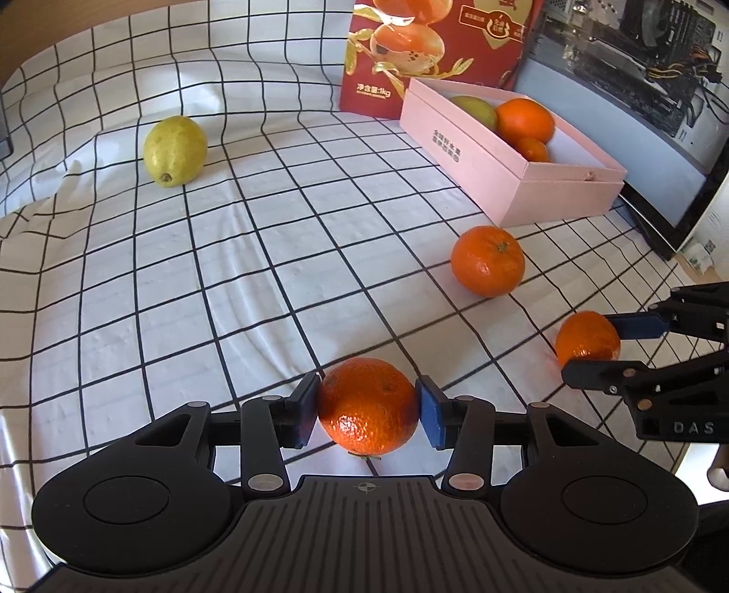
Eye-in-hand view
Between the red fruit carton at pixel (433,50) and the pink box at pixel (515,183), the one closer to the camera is the pink box.
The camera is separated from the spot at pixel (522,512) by 4.8 cm.
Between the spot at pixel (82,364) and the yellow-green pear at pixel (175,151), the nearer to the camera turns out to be the spot at pixel (82,364).
